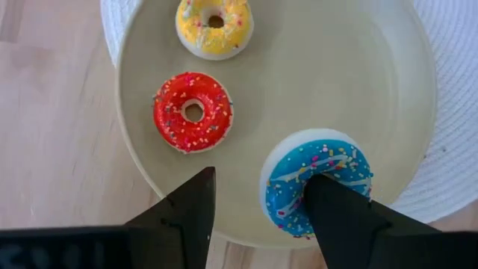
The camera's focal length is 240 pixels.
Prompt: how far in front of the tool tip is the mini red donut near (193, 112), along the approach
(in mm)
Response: 53 millimetres.

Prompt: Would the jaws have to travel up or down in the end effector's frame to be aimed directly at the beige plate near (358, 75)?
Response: Up.

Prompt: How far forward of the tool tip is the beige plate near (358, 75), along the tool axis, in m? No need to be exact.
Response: 0.08 metres.

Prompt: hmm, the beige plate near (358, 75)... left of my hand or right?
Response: Right.

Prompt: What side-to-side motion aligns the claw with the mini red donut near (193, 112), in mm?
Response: Left 41 millimetres.

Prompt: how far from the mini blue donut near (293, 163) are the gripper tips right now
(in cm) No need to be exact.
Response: 2 centimetres.

